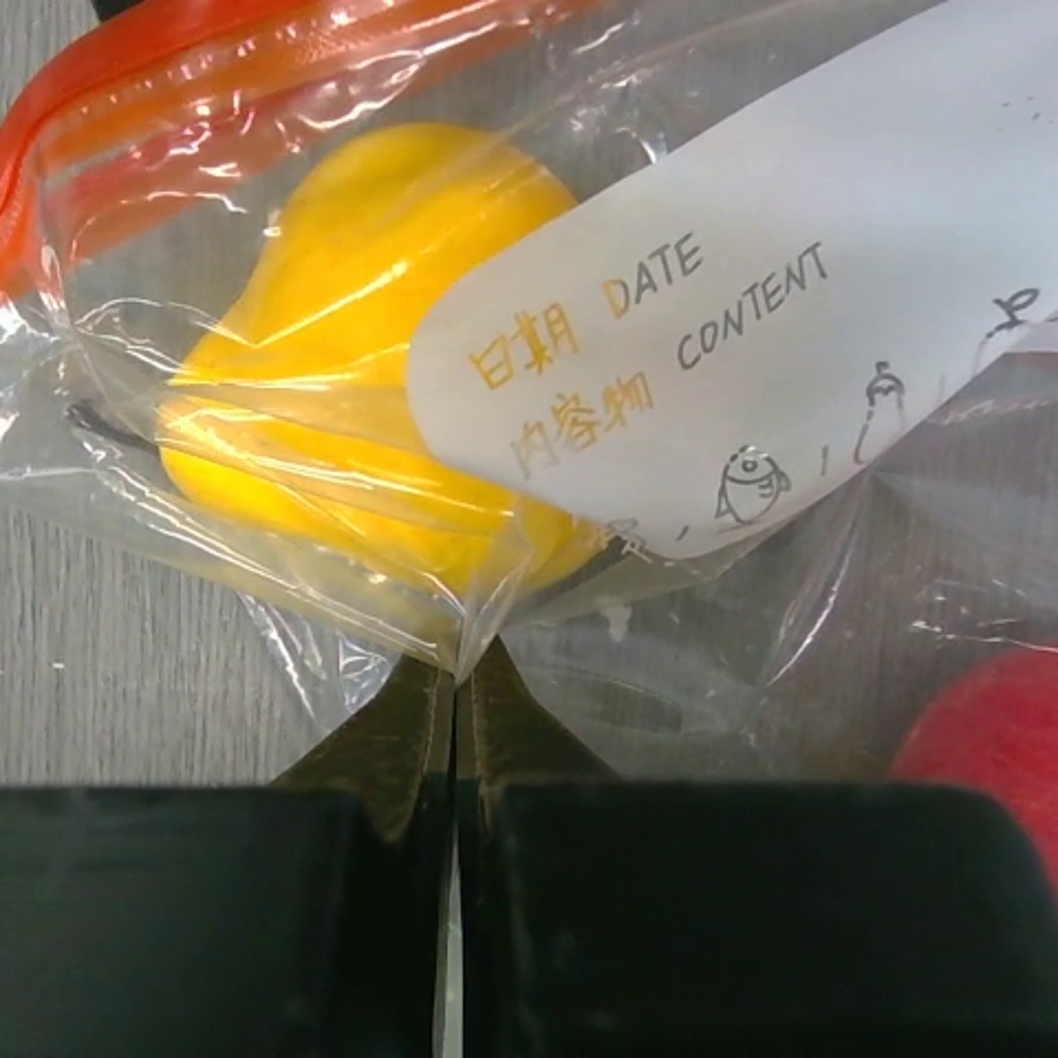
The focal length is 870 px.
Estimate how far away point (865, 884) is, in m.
0.032
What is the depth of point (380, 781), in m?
0.081
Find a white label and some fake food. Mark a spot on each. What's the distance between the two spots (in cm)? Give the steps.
White label: pixel (768, 331), depth ≈ 10.1 cm
Fake food: pixel (360, 331), depth ≈ 12.4 cm
Difference across the image ≈ 5.1 cm
Depth difference = 12.4 - 10.1 = 2.3 cm
Total distance = √(difference across the image² + depth difference²) = √(5.1² + 2.3²) = 5.6 cm
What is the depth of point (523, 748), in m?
0.090
